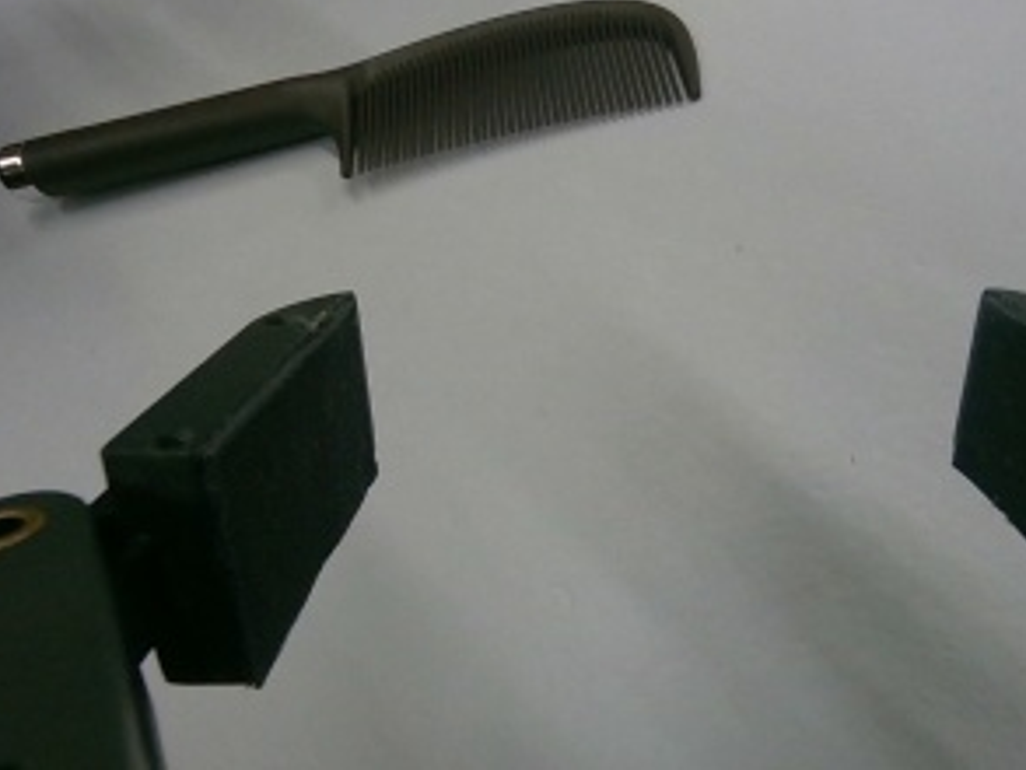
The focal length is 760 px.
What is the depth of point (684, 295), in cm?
17.8
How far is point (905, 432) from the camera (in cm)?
14.8
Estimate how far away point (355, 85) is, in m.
0.232
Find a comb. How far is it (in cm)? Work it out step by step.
Pixel: (400, 89)
Endpoints: (38, 191), (692, 36)
Span in pixels = √((692 - 38)² + (191 - 36)²) = 672 px
True span ≈ 20.9 cm
Depth = focal length × true span / span in pixels = 760 × 20.9 / 672 = 23.6 cm
